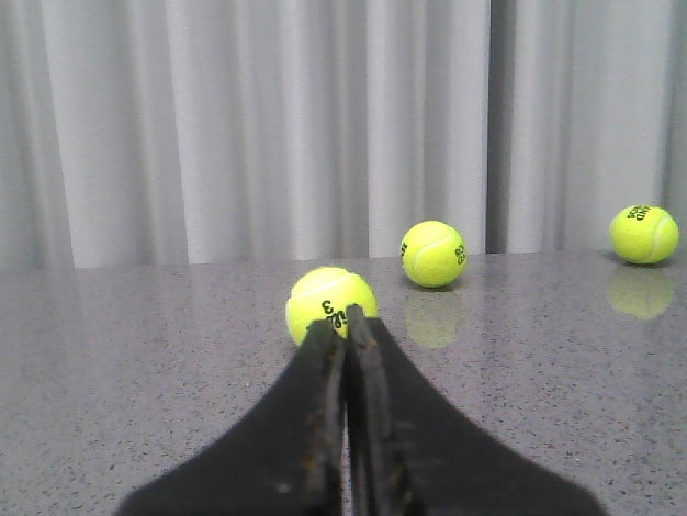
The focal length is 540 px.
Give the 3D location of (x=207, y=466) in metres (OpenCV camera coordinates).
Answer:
(-0.016, 0.024, 0.064)

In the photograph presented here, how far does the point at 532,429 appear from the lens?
31.4 centimetres

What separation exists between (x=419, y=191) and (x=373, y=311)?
1.073 ft

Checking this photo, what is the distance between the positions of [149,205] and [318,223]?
0.741 feet

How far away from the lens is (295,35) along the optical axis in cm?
61.4

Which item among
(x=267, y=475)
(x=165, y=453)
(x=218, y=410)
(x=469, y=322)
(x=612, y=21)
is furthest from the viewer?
(x=612, y=21)

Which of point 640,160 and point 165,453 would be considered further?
point 640,160

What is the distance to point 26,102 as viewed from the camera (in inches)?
26.40

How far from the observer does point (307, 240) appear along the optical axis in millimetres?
689

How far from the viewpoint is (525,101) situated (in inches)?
25.28

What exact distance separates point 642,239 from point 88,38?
0.67m

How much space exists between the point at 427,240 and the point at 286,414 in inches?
18.24

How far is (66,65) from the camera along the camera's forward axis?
0.63 meters

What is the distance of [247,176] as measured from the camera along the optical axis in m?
0.69

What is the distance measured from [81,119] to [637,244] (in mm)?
655

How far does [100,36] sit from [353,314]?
652 mm

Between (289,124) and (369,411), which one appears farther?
(289,124)

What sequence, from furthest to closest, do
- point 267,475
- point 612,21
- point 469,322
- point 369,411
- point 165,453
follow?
point 612,21 → point 469,322 → point 165,453 → point 369,411 → point 267,475

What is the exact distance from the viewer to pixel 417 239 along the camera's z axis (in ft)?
1.76

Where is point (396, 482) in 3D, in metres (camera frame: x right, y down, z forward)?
(0.007, 0.028, 0.068)

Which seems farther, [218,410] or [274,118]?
[274,118]

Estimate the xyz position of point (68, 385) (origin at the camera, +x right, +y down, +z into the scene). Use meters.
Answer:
(-0.195, 0.090, 0.390)

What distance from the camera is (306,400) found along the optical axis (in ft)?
0.28
